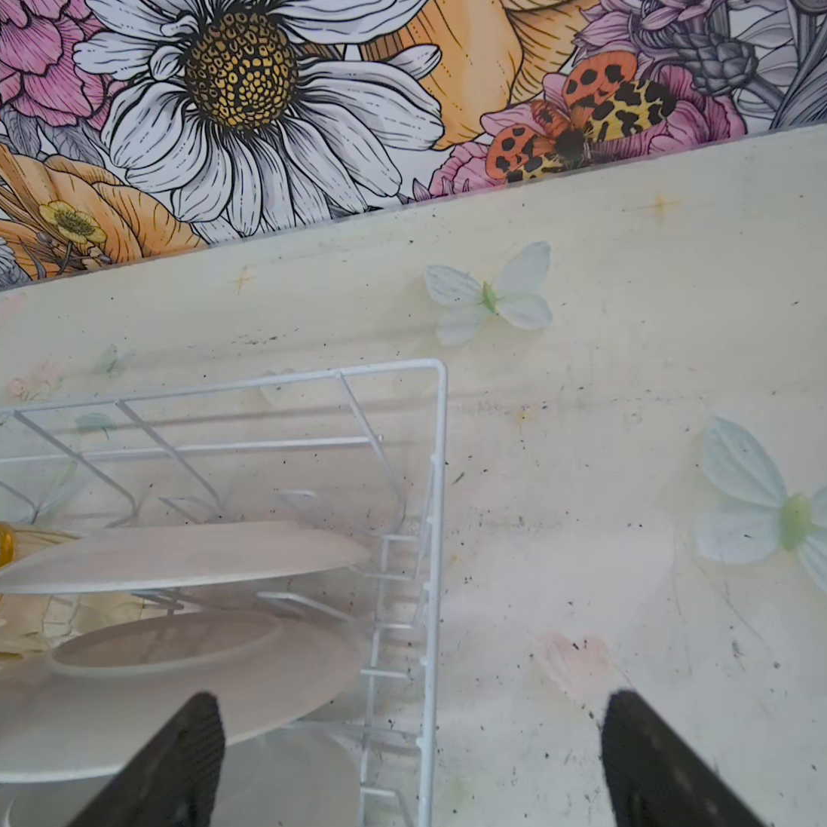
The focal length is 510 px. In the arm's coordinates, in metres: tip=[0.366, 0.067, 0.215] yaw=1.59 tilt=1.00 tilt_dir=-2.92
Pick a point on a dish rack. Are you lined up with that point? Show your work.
Dish rack: pixel (323, 446)
Spot straight below the gripper: (522, 726)
Error right in the picture ~ -0.129 m
Error up in the picture ~ 0.174 m
Picture right, in the arm's axes = (cos(yaw), sin(yaw)) = (cos(1.59), sin(1.59)) = (-0.019, 1.000)
Picture up, in the arm's axes = (-sin(yaw), cos(yaw)) = (-1.000, -0.019)
Move = error right * picture right + error up * picture up = -0.129 * (-0.019, 1.000) + 0.174 * (-1.000, -0.019) = (-0.172, -0.132) m
Target = tip + move = (0.366, 0.067) + (-0.172, -0.132) = (0.194, -0.065) m
Distance to move = sqrt((-0.172)**2 + (-0.132)**2) = 0.217 m
Lined up (within 0.02 m)? 0.217 >= 0.02, so no
